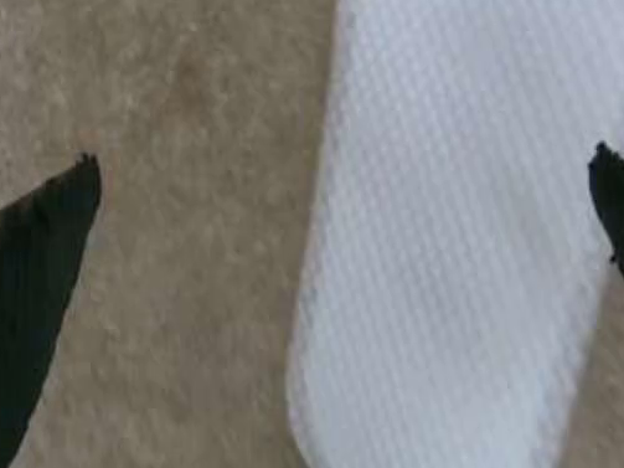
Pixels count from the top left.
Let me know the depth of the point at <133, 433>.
Its depth is about 23 cm.
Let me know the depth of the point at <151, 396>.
Its depth is about 23 cm.
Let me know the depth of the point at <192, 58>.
Its depth is about 22 cm.
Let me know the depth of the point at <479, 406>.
Its depth is about 19 cm.
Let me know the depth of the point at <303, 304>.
Its depth is about 21 cm.
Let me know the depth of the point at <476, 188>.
Its depth is about 19 cm.
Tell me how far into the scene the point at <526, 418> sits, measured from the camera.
The camera is 19 cm from the point at <526, 418>.
